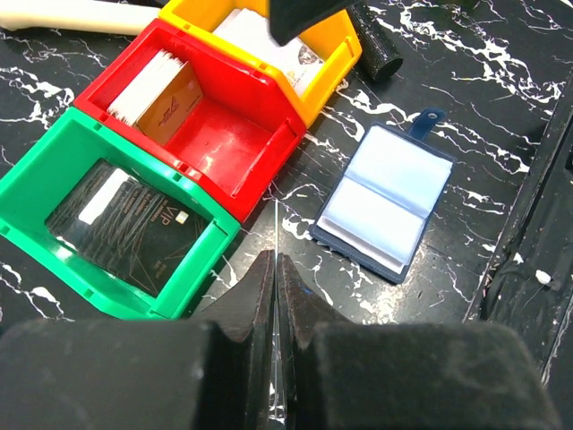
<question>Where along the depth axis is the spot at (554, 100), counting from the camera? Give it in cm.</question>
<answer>41 cm</answer>
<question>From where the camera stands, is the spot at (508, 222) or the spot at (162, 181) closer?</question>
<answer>the spot at (162, 181)</answer>
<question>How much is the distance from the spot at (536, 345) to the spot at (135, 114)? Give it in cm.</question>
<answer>44 cm</answer>
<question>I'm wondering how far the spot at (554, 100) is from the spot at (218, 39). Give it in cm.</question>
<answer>39 cm</answer>
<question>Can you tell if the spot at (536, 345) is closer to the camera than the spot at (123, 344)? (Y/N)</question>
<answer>N</answer>
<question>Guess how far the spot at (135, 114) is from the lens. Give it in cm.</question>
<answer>33 cm</answer>
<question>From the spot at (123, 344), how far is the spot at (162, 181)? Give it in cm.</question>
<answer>30 cm</answer>
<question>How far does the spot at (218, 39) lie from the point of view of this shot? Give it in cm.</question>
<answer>33 cm</answer>
